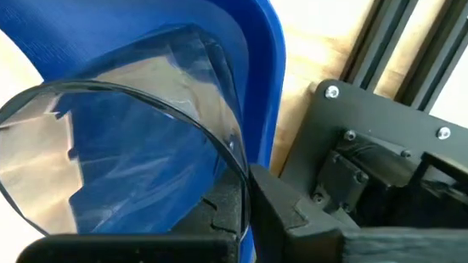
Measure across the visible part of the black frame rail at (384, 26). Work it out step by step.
Real span: about 2.6 cm
Endpoints: (366, 17), (400, 34)
Apparent span = sqrt((400 - 366)^2 + (34 - 17)^2) = 38 px
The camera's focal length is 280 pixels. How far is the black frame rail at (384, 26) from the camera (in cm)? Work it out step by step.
Distance = focal length * real span / apparent span = 280 * 2.6 / 38 = 19.2 cm
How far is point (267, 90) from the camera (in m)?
0.195
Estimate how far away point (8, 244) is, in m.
0.228
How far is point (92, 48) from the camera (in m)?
0.190
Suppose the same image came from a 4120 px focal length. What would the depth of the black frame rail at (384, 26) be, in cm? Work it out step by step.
Distance = focal length * real span / apparent span = 4120 * 2.6 / 38 = 281.9 cm
